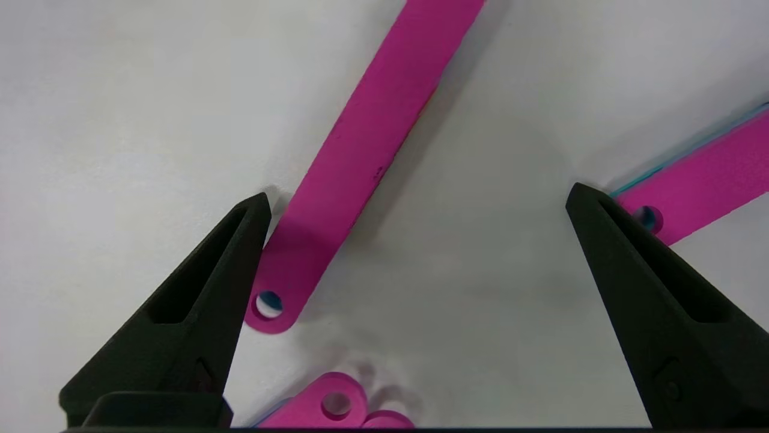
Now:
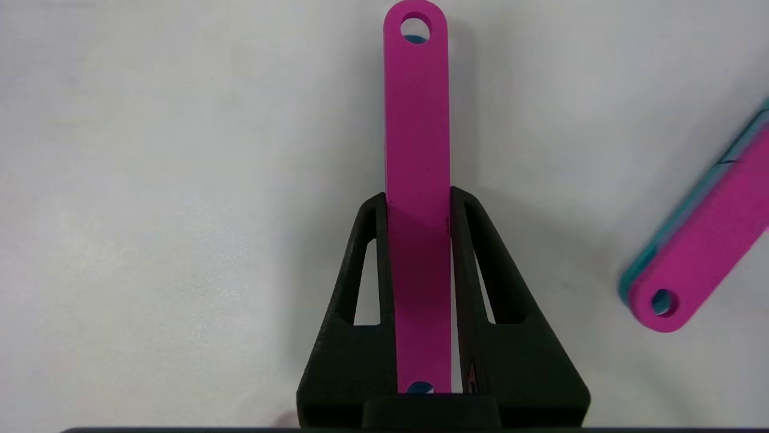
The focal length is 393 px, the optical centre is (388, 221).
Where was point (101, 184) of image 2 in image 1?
[142, 99]
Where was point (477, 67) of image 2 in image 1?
out of view
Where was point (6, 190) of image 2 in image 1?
[45, 100]
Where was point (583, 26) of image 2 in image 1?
out of view
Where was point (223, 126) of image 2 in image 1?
[277, 39]
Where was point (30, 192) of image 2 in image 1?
[69, 103]
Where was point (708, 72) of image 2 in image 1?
out of view
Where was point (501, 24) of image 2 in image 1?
out of view
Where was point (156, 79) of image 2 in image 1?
out of view
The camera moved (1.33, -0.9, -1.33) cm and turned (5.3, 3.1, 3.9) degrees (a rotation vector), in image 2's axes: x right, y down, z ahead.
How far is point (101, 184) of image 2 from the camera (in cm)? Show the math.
Match in image 1: (142, 99)
Lens distortion: small
With the camera's turn undone = (142, 99) rotated by (-5.3, -3.1, -3.9) degrees = (111, 152)
Shift in y = 152 - 184 = -32 px
Pixels from centre = 152 - 221 = -69 px
Depth = (focal length * move down - pixels from centre * move ahead) / shift = (393 * (-0.9) - (-69) * (-1.33)) / (-32) = (-353.7 - 91.77) / (-32) = -445.47 / (-32) = 13.9 cm
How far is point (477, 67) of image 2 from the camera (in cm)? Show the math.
Match in image 1: out of view, so can't triangulate
Estimated depth ~ 13.7 cm
